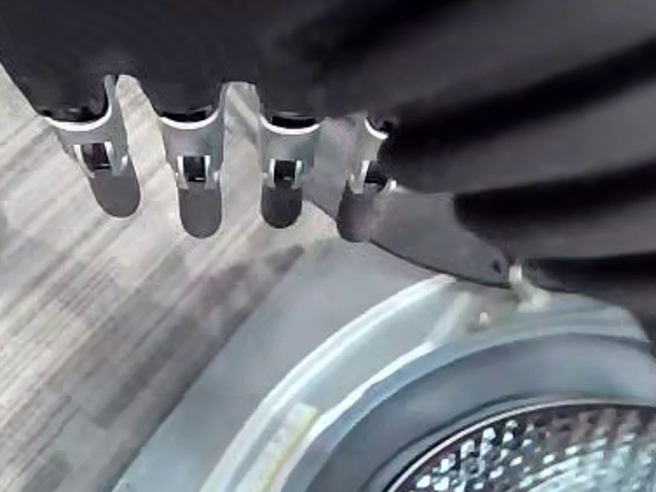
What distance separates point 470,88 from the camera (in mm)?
64

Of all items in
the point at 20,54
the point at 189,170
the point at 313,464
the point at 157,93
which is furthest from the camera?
the point at 313,464

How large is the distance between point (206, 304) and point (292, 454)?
330 mm

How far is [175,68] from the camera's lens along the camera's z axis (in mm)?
90

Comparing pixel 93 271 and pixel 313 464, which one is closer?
pixel 313 464

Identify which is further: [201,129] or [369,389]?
[369,389]

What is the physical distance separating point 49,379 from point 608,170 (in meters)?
0.599

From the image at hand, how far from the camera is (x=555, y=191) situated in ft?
0.238

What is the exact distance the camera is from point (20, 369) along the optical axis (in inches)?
20.75

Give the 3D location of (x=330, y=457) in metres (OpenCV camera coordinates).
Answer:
(0.002, 0.138, 0.334)

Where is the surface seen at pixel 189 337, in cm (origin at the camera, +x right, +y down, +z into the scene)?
(-16.7, 11.1, 61.7)

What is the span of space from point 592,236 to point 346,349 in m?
0.294

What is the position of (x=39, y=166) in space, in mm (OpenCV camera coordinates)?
(-299, -82, 536)

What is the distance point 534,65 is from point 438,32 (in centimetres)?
1.1

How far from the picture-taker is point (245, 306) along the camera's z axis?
649 millimetres

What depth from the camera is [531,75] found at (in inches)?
2.34

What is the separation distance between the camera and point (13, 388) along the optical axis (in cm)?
52.4

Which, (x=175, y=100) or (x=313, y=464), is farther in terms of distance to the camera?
(x=313, y=464)

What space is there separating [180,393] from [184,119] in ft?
1.768

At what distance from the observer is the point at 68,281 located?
21.70 inches

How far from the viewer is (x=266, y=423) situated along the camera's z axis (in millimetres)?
341

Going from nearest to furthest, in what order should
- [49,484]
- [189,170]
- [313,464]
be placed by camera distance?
[189,170]
[313,464]
[49,484]
